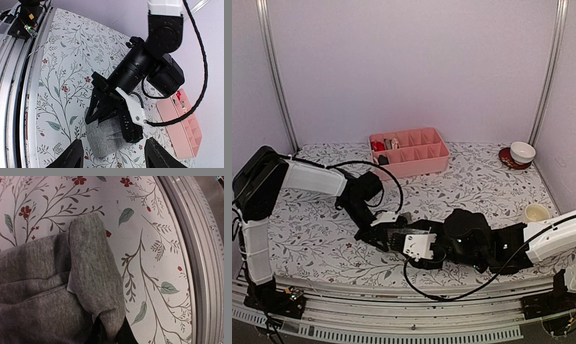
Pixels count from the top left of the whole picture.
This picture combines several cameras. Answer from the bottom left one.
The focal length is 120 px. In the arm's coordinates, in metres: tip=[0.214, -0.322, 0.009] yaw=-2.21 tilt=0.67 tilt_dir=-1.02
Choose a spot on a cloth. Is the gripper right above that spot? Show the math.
Cloth: at (41, 281)
Where the gripper would land: (108, 314)
Offset right in the image ≈ -0.058 m
Offset up in the image ≈ 0.031 m
Image right, in the arm's axes = (cos(yaw), sin(yaw)) = (cos(-2.21), sin(-2.21)) = (-0.597, -0.803)
Image up, in the arm's axes = (-sin(yaw), cos(yaw)) = (0.803, -0.597)
Move = offset right × image right + offset up × image up = -0.058 × (-0.597, -0.803) + 0.031 × (0.803, -0.597) = (0.060, 0.028) m
New position = tip + move = (0.214, -0.322) + (0.060, 0.028) = (0.274, -0.294) m
Distance to move = √(0.060² + 0.028²) = 0.066 m
Lined up (within 0.02 m)? 0.066 ≥ 0.02, so no
